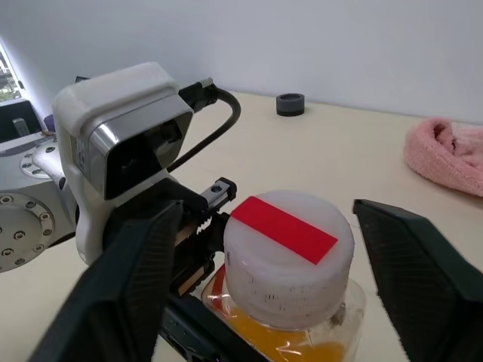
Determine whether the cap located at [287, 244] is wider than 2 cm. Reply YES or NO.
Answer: YES
